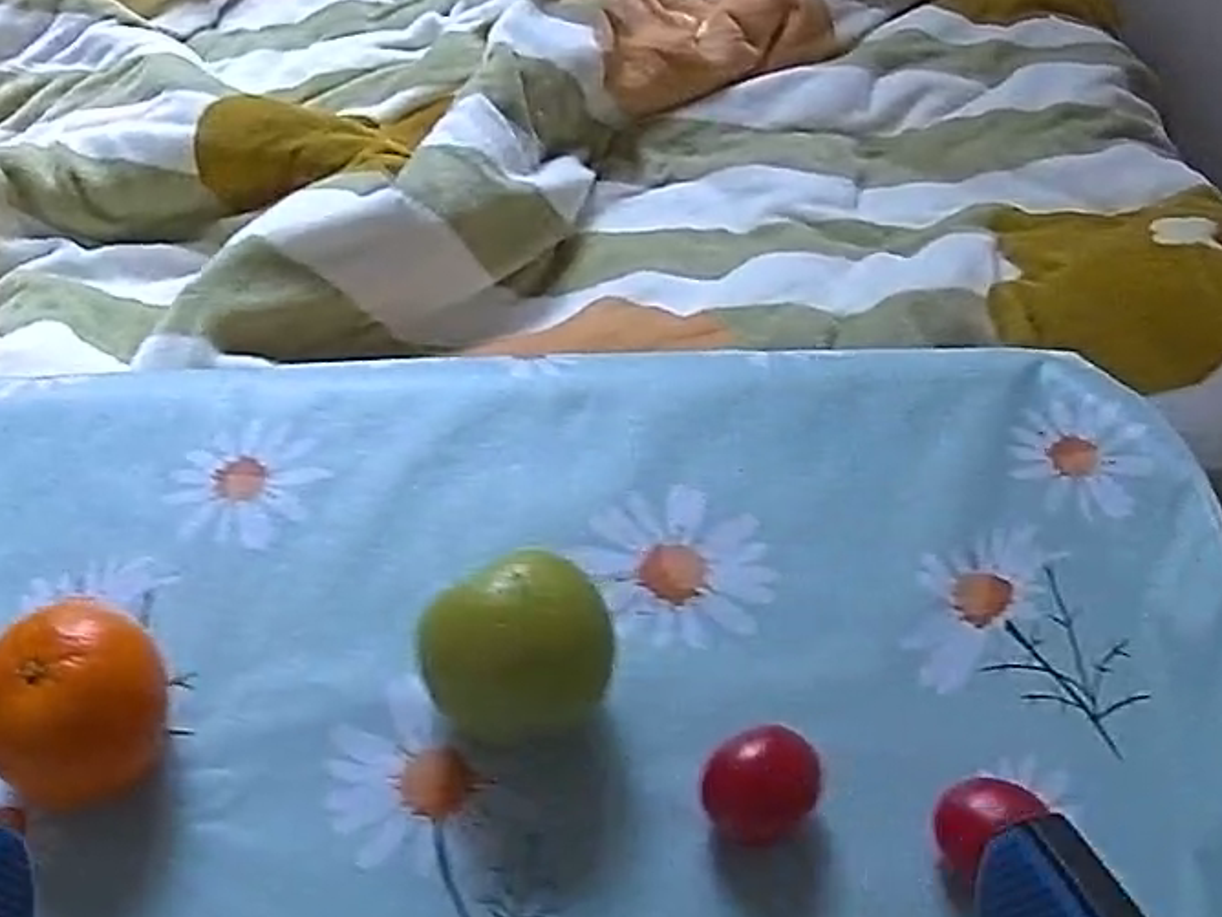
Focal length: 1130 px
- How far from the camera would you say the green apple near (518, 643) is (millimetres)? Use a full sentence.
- The camera is separated from the green apple near (518, 643) by 282 millimetres.
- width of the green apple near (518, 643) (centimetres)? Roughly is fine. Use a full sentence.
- A gripper closing on the green apple near (518, 643) needs an opening of about 5 centimetres.
